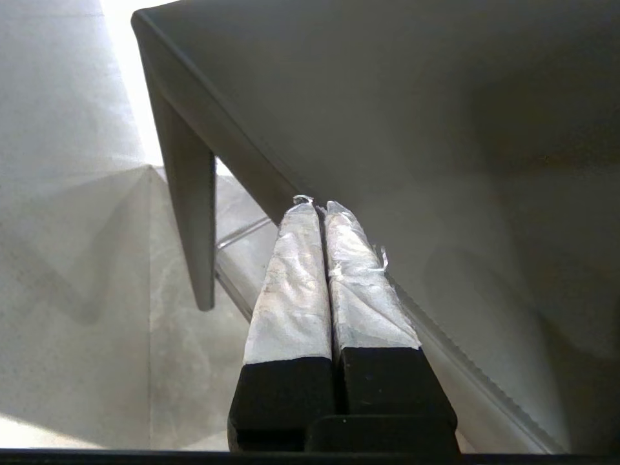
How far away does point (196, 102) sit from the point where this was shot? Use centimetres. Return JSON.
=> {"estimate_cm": 28.5}
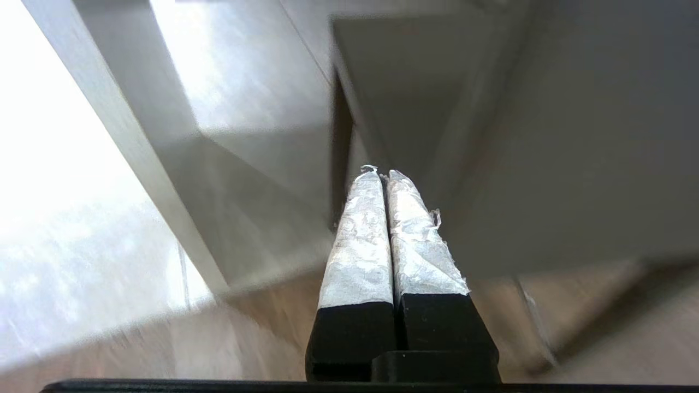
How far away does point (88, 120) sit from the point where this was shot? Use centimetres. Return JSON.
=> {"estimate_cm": 122.0}
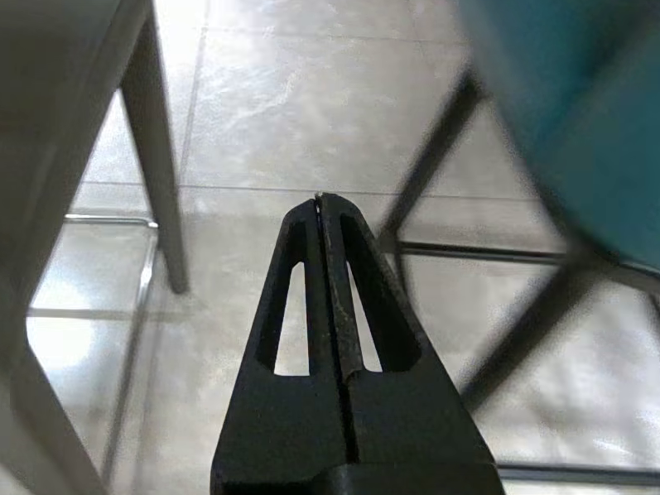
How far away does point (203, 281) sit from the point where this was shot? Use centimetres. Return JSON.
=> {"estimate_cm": 92.3}
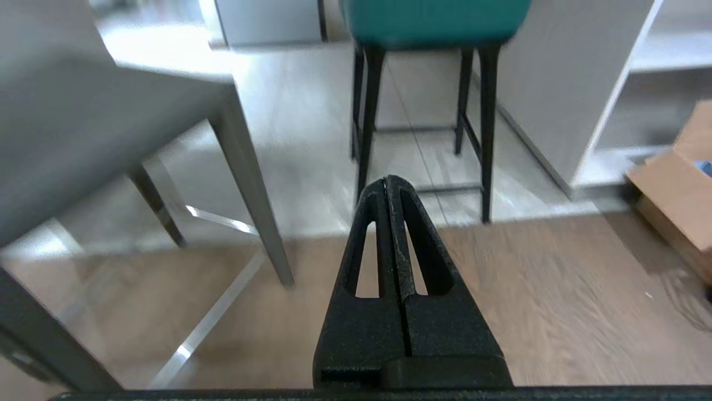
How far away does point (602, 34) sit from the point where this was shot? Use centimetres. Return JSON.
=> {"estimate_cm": 87.1}
